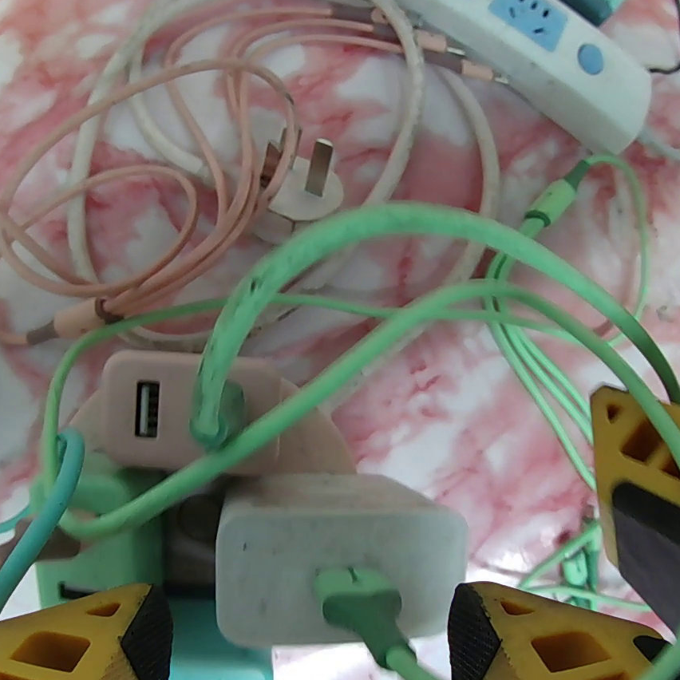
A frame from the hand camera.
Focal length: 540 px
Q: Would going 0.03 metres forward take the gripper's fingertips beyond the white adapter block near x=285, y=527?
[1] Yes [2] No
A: [1] Yes
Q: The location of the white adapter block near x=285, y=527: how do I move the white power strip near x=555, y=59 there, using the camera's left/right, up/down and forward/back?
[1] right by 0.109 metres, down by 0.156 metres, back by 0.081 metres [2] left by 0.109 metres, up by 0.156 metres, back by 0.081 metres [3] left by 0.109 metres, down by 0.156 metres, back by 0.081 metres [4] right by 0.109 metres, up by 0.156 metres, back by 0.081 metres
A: [3] left by 0.109 metres, down by 0.156 metres, back by 0.081 metres
